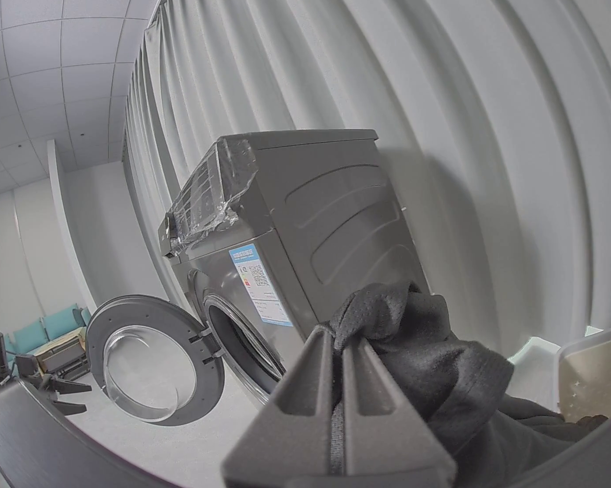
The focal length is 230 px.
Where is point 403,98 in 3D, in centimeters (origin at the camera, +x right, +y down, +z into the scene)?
(28.2, -42.2, 54.2)

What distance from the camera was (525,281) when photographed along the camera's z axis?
50.4 cm

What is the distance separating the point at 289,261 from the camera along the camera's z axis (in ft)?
0.914

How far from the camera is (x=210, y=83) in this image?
3.347 ft

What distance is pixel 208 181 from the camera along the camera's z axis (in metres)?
0.271

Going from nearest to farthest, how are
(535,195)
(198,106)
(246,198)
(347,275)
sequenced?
1. (246,198)
2. (347,275)
3. (535,195)
4. (198,106)

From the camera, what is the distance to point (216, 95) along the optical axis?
1026 mm

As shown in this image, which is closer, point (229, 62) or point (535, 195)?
point (535, 195)

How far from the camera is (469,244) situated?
1.834ft

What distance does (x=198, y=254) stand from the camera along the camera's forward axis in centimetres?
40.7

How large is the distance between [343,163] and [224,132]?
0.920 meters

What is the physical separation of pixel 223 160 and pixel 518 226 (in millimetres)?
736

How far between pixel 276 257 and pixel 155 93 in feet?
6.455

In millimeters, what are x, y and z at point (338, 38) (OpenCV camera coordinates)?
(88, -635, 530)

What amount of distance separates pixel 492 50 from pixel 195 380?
4.017ft

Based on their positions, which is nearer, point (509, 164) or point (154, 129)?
point (509, 164)

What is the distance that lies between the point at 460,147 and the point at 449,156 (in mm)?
43

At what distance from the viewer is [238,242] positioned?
0.914ft

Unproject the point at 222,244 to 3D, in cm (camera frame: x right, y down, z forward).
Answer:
(-11.6, 0.3, 31.4)

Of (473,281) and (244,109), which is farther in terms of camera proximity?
(244,109)

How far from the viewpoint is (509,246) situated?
0.489m

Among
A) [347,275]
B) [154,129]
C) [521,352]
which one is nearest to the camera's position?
[347,275]

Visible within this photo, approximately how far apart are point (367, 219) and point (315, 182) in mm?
136
